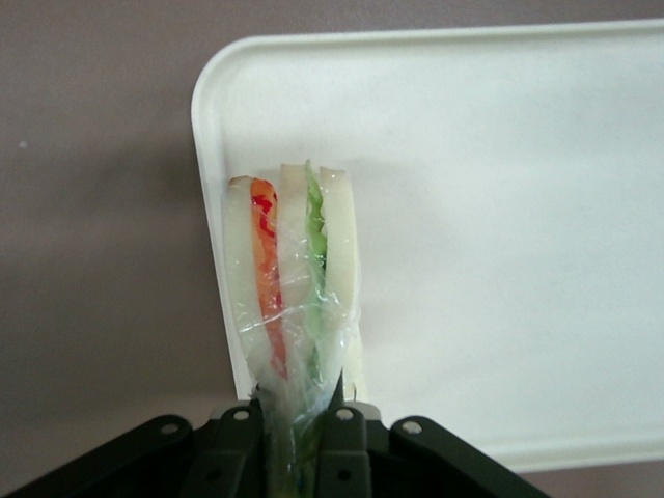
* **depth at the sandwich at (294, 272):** 13.3 centimetres
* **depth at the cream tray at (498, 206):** 21.9 centimetres
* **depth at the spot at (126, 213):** 20.8 centimetres
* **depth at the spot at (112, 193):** 20.4 centimetres
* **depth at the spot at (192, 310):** 23.0 centimetres
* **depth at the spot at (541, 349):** 25.4 centimetres
